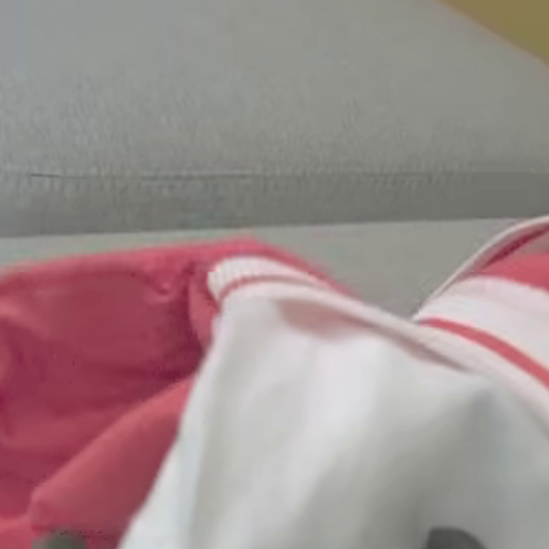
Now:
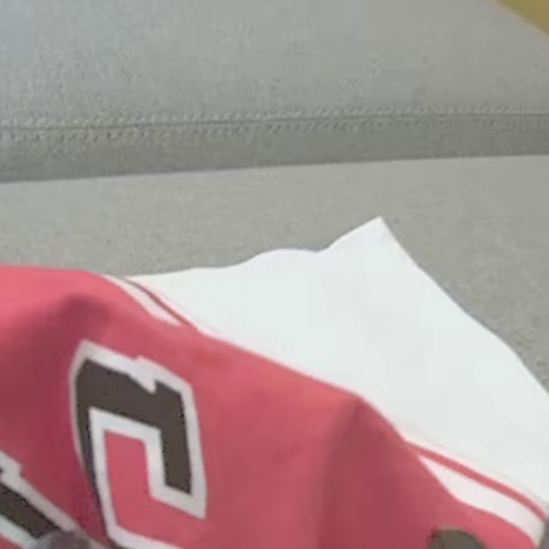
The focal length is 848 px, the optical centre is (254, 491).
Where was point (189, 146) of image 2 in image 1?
[250, 199]
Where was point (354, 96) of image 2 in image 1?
[412, 153]
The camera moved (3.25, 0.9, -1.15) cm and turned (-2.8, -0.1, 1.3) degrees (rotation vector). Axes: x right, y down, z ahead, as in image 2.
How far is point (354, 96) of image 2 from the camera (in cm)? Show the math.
Match in image 1: (412, 153)
Lens distortion: small
With the camera's turn undone = (412, 153) rotated by (2.8, 0.1, -1.3) degrees = (409, 100)
Parallax in x = 409 - 354 = 55 px
Pixels from centre = 409 - 254 = 155 px
Depth = (focal length * move right - pixels from centre * move ahead) / parallax = (848 * 3.25 - 155 * (-1.15)) / 55 = (2756 - (-178.25)) / 55 = 2934.25 / 55 = 53.4 cm
